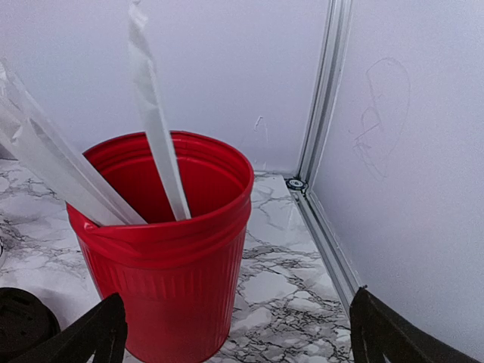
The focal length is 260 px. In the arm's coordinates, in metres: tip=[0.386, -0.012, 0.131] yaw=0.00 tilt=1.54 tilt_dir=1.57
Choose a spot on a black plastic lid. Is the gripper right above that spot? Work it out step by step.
Black plastic lid: pixel (27, 321)
Going straight down, the gripper lands: below the picture
Error right in the picture ≈ -0.154 m
Error up in the picture ≈ 0.011 m
Picture right, in the arm's axes = (cos(yaw), sin(yaw)) = (cos(0.00), sin(0.00)) = (1.000, 0.000)
Picture up, in the arm's axes = (-sin(yaw), cos(yaw)) = (0.000, 1.000)
Move = error right · picture right + error up · picture up = -0.154 · (1.000, 0.000) + 0.011 · (0.000, 1.000) = (-0.154, 0.011) m
Target = tip + move = (0.386, -0.012) + (-0.154, 0.011) = (0.232, -0.001) m
Length of the move = √((-0.154)² + 0.011²) = 0.154 m
Lined up (within 0.02 m)? 0.154 ≥ 0.02, so no
